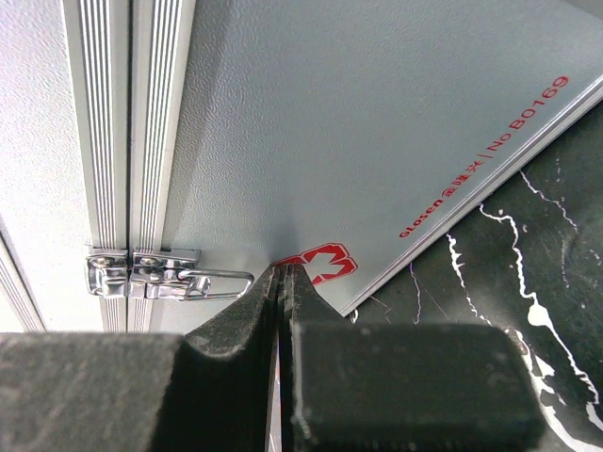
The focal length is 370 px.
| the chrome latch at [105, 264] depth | 4.6 inches |
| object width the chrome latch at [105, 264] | 0.5 inches |
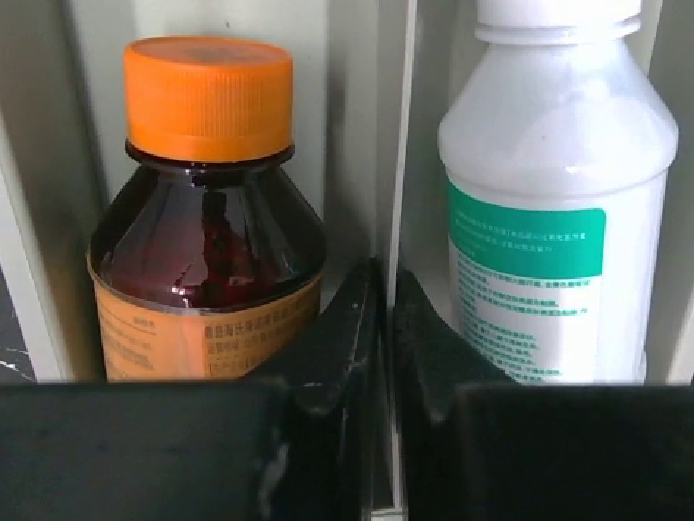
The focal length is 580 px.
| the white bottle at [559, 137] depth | 3.9 inches |
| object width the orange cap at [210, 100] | 1.1 inches |
